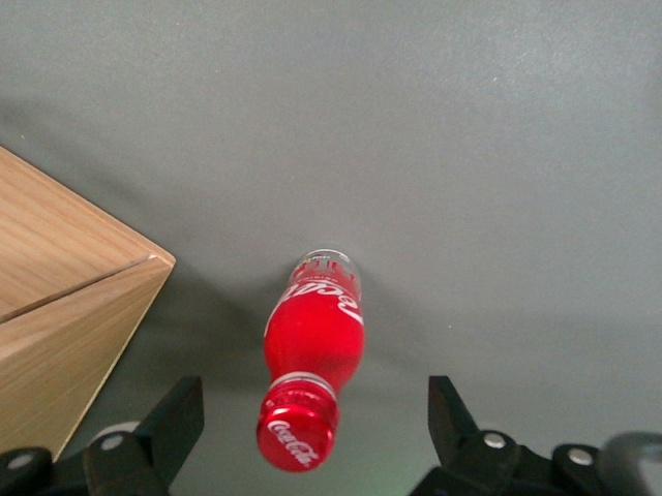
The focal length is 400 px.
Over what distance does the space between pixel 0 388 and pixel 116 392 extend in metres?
0.20

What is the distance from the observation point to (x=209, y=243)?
0.31m

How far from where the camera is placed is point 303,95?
282 mm

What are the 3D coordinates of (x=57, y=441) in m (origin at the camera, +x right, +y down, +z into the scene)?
(-0.204, 0.142, 0.289)

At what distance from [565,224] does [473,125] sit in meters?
0.10

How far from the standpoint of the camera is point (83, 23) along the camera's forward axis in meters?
0.27

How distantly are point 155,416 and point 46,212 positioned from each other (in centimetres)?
19.9

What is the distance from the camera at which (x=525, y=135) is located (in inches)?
11.32

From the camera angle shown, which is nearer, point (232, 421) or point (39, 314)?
point (39, 314)

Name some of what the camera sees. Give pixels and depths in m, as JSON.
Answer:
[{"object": "coke bottle", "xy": [311, 341], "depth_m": 0.185}, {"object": "cabinet", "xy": [62, 310], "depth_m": 0.184}]

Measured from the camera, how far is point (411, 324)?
12.64 inches

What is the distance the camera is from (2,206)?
0.739 feet

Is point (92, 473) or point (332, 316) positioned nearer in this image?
point (92, 473)

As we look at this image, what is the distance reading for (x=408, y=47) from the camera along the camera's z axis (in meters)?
0.27

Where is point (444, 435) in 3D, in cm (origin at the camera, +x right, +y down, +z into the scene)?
(3.0, 5.3, 11.1)

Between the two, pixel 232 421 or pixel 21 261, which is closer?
pixel 21 261

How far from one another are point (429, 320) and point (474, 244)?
0.07 meters

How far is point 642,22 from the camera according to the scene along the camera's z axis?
27.0 cm
